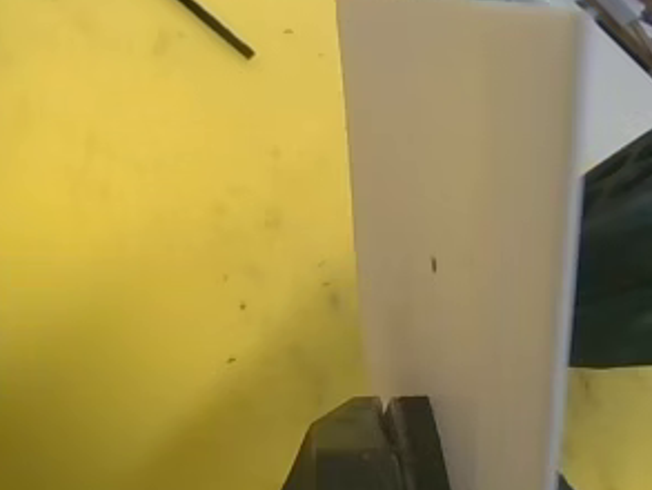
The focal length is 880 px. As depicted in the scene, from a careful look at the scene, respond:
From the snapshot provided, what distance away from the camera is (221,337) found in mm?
191

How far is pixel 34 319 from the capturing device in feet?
0.545

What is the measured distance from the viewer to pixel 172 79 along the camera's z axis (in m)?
0.243

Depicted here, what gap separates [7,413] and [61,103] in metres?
0.087

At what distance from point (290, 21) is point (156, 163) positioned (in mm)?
108

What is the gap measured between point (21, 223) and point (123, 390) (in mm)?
42

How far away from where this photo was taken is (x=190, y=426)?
17.0 centimetres

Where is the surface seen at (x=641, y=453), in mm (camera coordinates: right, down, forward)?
(94, 61, 252)

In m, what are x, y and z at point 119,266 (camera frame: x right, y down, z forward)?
(-0.044, 0.005, 0.188)

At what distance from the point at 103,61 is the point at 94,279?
7.4 cm

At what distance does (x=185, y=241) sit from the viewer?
205mm

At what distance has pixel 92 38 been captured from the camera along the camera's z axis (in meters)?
0.235

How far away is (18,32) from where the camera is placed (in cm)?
22.0

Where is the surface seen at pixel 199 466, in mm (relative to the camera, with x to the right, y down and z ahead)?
(-24, 42, 165)

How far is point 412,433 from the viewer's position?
0.271 ft

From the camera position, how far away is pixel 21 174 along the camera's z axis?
0.620ft
